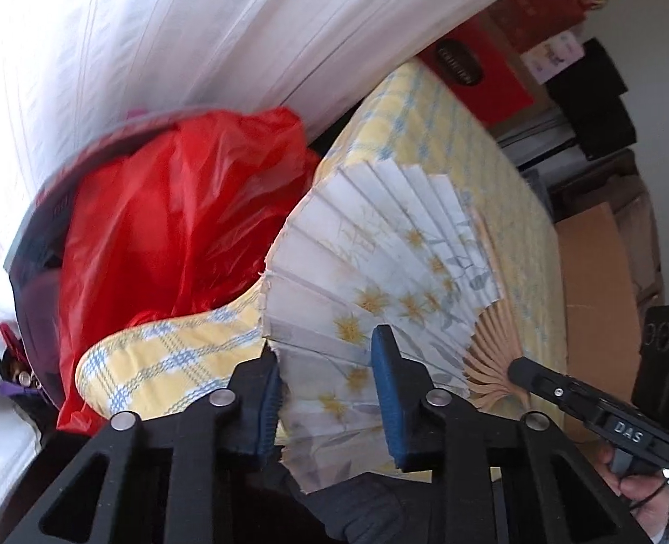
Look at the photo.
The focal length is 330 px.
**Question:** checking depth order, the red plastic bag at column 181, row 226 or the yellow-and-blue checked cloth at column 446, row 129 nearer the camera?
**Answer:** The red plastic bag.

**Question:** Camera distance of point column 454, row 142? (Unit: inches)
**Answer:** Approximately 11.3in.

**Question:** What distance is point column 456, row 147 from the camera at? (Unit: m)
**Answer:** Approximately 0.286m.

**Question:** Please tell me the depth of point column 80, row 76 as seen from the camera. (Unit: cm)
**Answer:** Approximately 15.5cm.

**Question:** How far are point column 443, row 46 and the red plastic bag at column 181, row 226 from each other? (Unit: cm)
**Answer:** Approximately 56.0cm.

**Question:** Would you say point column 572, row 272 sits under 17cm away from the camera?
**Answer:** No.

